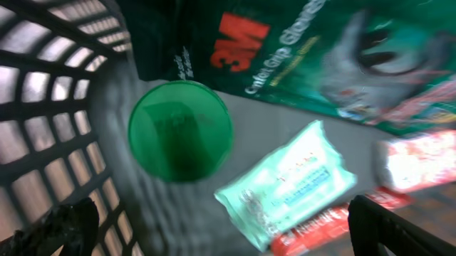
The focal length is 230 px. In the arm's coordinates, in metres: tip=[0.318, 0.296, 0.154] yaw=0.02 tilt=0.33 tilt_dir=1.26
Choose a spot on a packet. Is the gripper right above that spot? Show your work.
Packet: at (300, 178)
Going straight down, the gripper lands at: (217, 168)
Gap right in the image ≈ 0.083 m
Gap up in the image ≈ -0.031 m
Image right, in the arm's axes = (cos(yaw), sin(yaw)) = (cos(0.02), sin(0.02)) = (1.000, 0.020)
Image up, in the arm's axes = (-sin(yaw), cos(yaw)) = (-0.020, 1.000)
Move = gap right · image right + gap up · image up = 0.083 · (1.000, 0.020) + (-0.031) · (-0.020, 1.000) = (0.084, -0.029) m
Goal = tip + move = (0.318, 0.296) + (0.084, -0.029) = (0.402, 0.267) m
Length of the move = √(0.084² + (-0.029)²) = 0.089 m
Lined up (within 0.02 m)? 0.089 ≥ 0.02, so no
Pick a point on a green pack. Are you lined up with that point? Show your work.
Green pack: at (345, 59)
Going straight down, the gripper lands at: (217, 168)
Gap right in the image ≈ 0.085 m
Gap up in the image ≈ 0.072 m
Image right, in the arm's axes = (cos(yaw), sin(yaw)) = (cos(0.02), sin(0.02)) = (1.000, 0.020)
Image up, in the arm's axes = (-sin(yaw), cos(yaw)) = (-0.020, 1.000)
Move = gap right · image right + gap up · image up = 0.085 · (1.000, 0.020) + 0.072 · (-0.020, 1.000) = (0.084, 0.074) m
Goal = tip + move = (0.318, 0.296) + (0.084, 0.074) = (0.402, 0.370) m
Length of the move = √(0.084² + 0.074²) = 0.112 m
Lined up (within 0.02 m)? 0.112 ≥ 0.02, so no
